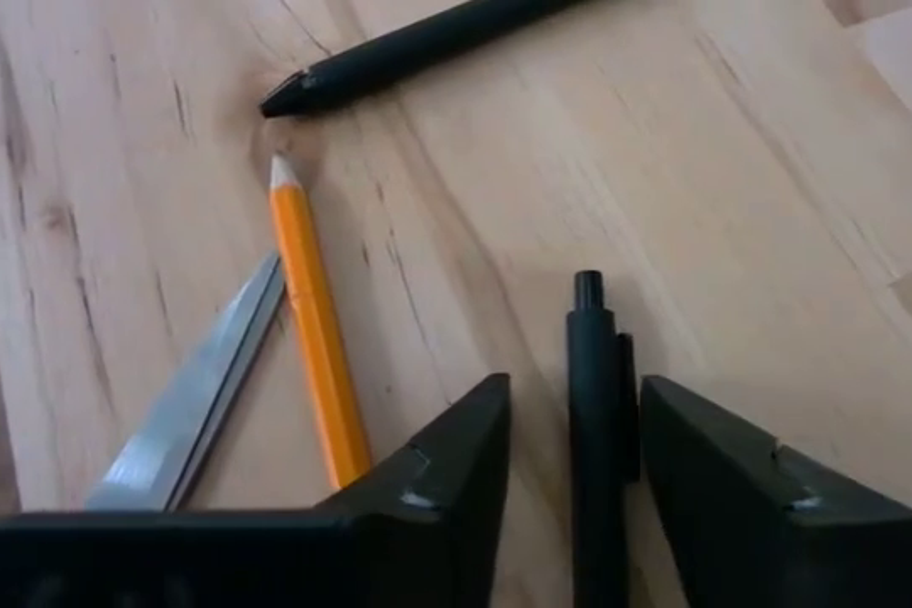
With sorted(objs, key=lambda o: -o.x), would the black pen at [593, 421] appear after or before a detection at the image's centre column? Before.
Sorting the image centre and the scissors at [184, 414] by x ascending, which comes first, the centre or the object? The object.
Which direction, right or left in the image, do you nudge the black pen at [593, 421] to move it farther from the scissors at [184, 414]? Right.
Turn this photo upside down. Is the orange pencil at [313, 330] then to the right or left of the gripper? Right.
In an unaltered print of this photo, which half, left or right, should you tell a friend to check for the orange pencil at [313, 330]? Left.
